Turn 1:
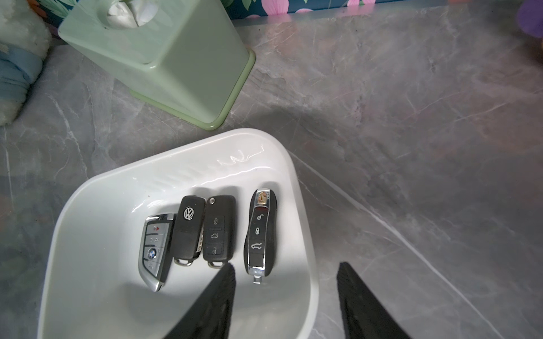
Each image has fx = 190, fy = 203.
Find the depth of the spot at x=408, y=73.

8.6in

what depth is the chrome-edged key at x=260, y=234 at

7.3in

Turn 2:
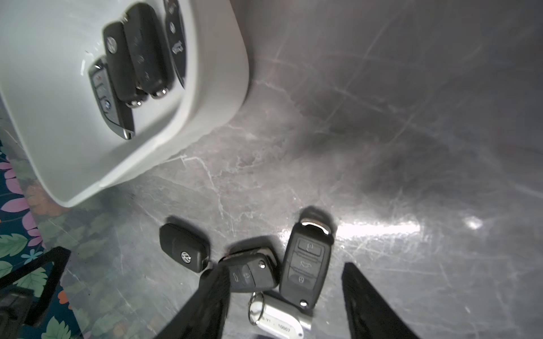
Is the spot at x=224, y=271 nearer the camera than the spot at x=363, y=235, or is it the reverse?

the spot at x=224, y=271

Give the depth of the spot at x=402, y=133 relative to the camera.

4.5in

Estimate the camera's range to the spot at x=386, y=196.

4.9in

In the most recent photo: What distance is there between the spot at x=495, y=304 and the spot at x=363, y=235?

3.1in

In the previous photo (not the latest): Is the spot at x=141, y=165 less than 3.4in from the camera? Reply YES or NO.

NO

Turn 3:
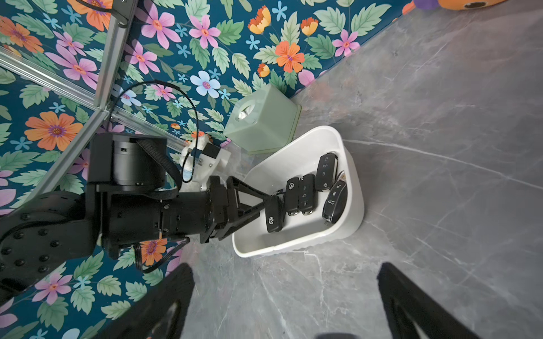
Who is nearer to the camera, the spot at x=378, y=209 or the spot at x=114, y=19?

the spot at x=378, y=209

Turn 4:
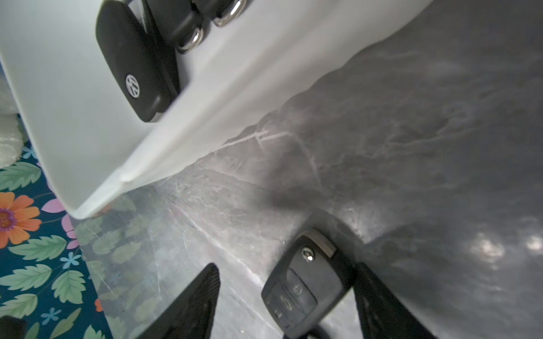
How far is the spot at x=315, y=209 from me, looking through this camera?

4.0in

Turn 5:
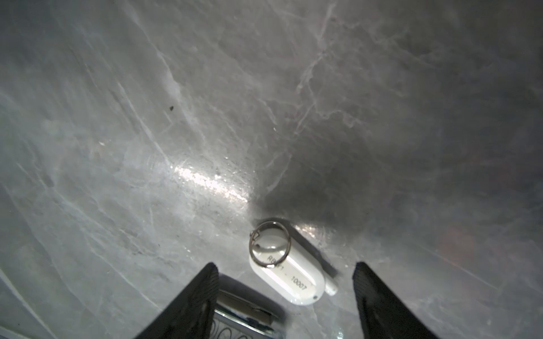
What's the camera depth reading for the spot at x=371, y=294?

2.9in

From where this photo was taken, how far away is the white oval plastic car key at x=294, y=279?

4.6in

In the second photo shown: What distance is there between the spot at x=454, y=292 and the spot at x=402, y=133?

4.0in

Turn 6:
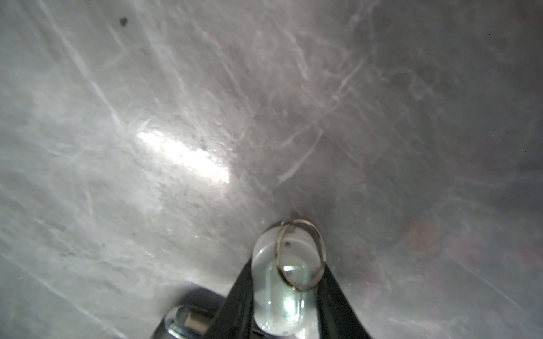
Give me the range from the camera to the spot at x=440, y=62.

2.6in

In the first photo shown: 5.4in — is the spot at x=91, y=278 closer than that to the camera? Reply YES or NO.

NO

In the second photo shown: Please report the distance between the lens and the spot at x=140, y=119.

8.2in

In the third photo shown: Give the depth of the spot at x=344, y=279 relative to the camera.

9.8in

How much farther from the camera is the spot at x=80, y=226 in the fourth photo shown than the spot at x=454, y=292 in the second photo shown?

9.9in

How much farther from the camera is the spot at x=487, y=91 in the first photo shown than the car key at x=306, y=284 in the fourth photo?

4.0in

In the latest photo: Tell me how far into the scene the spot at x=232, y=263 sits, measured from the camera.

3.6in

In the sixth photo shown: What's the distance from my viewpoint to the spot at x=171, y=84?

2.6in

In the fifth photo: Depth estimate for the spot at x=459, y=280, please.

4.9in

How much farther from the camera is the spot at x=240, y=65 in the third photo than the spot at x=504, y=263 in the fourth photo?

17.7in

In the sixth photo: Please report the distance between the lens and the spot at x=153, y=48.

2.5in

